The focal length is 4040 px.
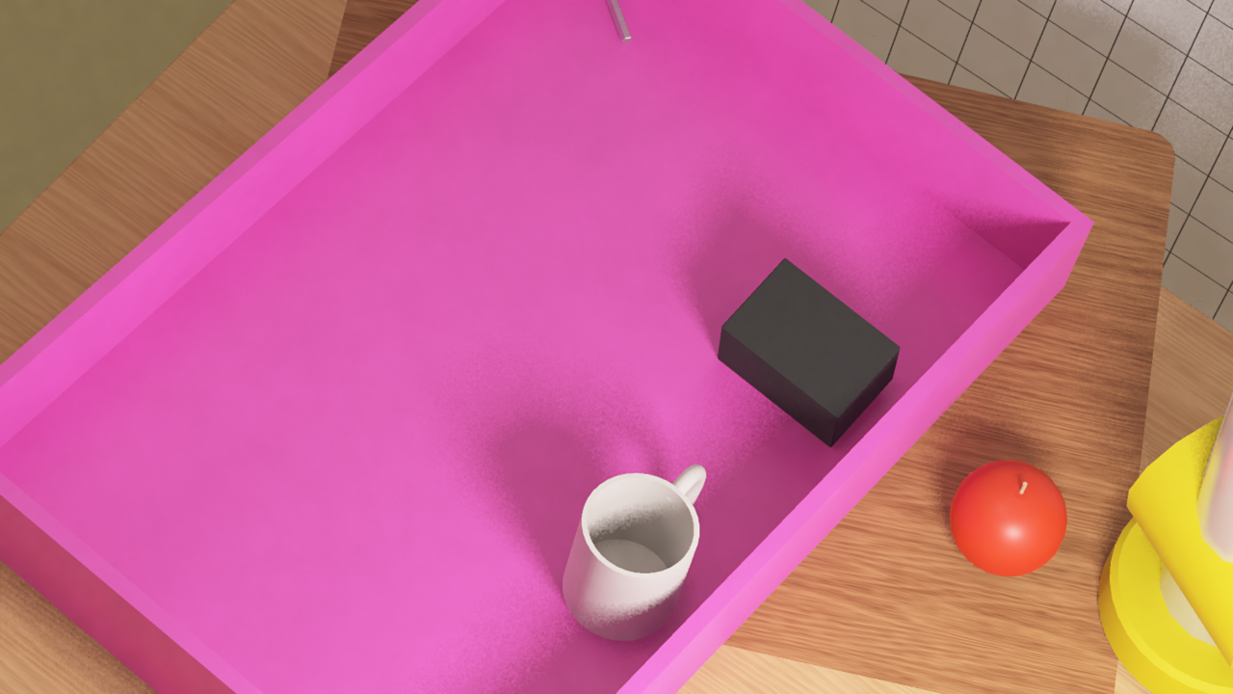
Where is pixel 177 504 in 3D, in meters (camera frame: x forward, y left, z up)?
(2.361, 0.256, -0.092)

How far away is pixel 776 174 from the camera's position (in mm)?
2547

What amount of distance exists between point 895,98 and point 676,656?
42.7 centimetres

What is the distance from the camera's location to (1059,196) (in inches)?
97.77

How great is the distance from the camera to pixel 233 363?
2.416 m

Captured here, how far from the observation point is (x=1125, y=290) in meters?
2.546

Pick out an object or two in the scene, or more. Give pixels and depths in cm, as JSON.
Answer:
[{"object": "mug", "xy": [633, 553], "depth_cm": 238.6}]

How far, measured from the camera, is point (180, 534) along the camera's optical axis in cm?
235.1

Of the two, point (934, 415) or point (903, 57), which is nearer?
point (934, 415)

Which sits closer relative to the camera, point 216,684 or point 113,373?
point 216,684

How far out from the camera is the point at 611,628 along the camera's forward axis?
7.705 ft

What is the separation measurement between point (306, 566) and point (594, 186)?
328 mm

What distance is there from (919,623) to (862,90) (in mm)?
350

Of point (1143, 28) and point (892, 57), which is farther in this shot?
point (892, 57)

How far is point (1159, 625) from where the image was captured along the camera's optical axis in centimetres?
238.3

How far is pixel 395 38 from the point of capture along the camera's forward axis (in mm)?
2468

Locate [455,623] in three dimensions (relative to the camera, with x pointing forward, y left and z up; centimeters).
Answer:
(234.9, 9.4, -16.0)

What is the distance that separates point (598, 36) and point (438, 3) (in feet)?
0.450
